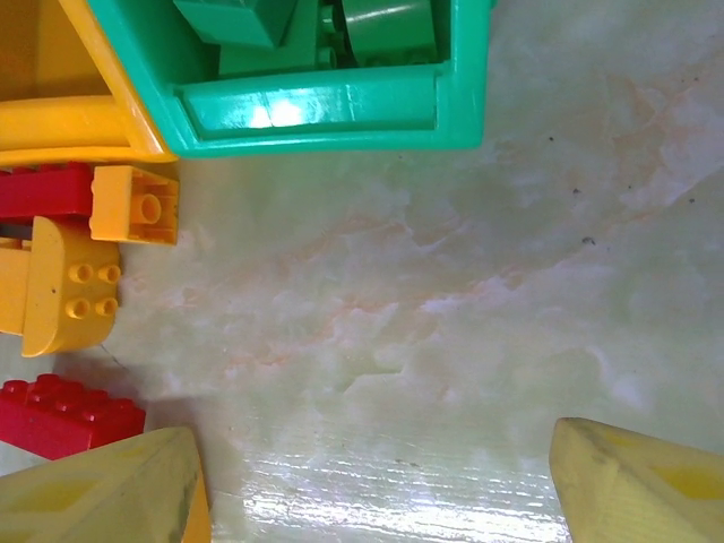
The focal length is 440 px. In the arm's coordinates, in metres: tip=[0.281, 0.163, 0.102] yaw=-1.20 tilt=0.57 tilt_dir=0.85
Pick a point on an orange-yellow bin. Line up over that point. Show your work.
Orange-yellow bin: pixel (71, 106)
Going straight down, the gripper lands at: (434, 374)
Offset right in the image ≈ -0.133 m
Offset up in the image ≈ 0.110 m
Image right, in the arm's axes = (cos(yaw), sin(yaw)) = (cos(-1.20), sin(-1.20)) = (0.362, -0.932)
Image up, in the arm's axes = (-sin(yaw), cos(yaw)) = (0.932, 0.362)
Move = offset right * image right + offset up * image up = -0.133 * (0.362, -0.932) + 0.110 * (0.932, 0.362) = (0.054, 0.164) m
Target = tip + move = (0.281, 0.163) + (0.054, 0.164) = (0.335, 0.327) m
Distance to move = sqrt(0.054^2 + 0.164^2) = 0.173 m
Already lined up (within 0.02 m)? 0.173 >= 0.02, so no
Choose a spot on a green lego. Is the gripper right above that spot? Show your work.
Green lego: pixel (255, 23)
Going straight down, the gripper lands at: (434, 374)
Offset right in the image ≈ -0.047 m
Offset up in the image ≈ 0.122 m
Image right, in the arm's axes = (cos(yaw), sin(yaw)) = (cos(-1.20), sin(-1.20)) = (0.362, -0.932)
Image up, in the arm's axes = (-sin(yaw), cos(yaw)) = (0.932, 0.362)
Move = offset right * image right + offset up * image up = -0.047 * (0.362, -0.932) + 0.122 * (0.932, 0.362) = (0.097, 0.088) m
Target = tip + move = (0.281, 0.163) + (0.097, 0.088) = (0.378, 0.251) m
Distance to move = sqrt(0.097^2 + 0.088^2) = 0.131 m
Lined up (within 0.02 m)? 0.131 >= 0.02, so no
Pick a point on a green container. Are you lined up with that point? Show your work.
Green container: pixel (415, 106)
Going straight down, the gripper lands at: (434, 374)
Offset right in the image ≈ 0.002 m
Offset up in the image ≈ 0.095 m
Image right, in the arm's axes = (cos(yaw), sin(yaw)) = (cos(-1.20), sin(-1.20)) = (0.362, -0.932)
Image up, in the arm's axes = (-sin(yaw), cos(yaw)) = (0.932, 0.362)
Move = offset right * image right + offset up * image up = 0.002 * (0.362, -0.932) + 0.095 * (0.932, 0.362) = (0.089, 0.033) m
Target = tip + move = (0.281, 0.163) + (0.089, 0.033) = (0.370, 0.196) m
Distance to move = sqrt(0.089^2 + 0.033^2) = 0.095 m
Lined up (within 0.02 m)? 0.095 >= 0.02, so no
